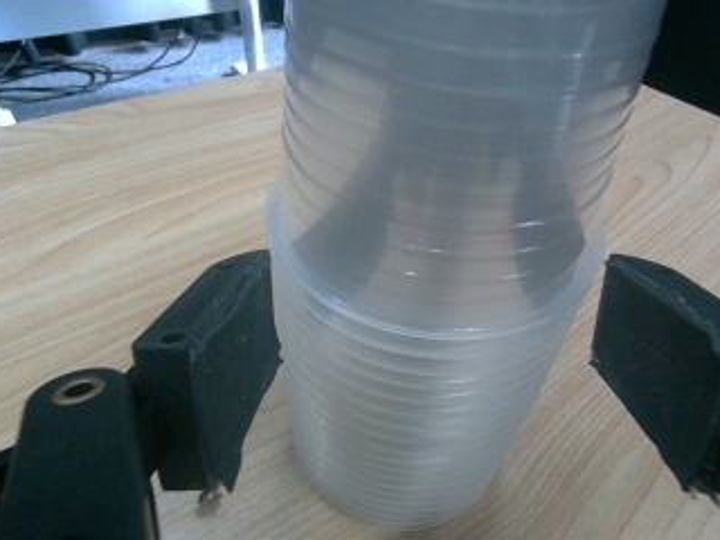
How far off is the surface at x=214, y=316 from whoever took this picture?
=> 7.8 centimetres
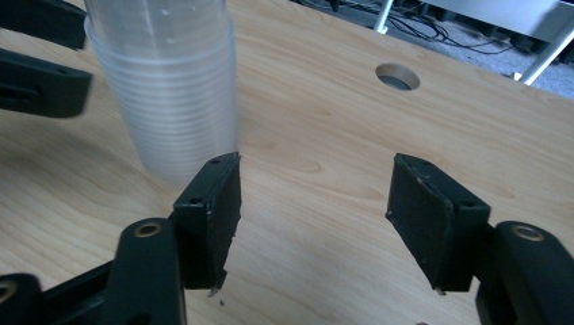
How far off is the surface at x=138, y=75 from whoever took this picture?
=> 13.9 centimetres
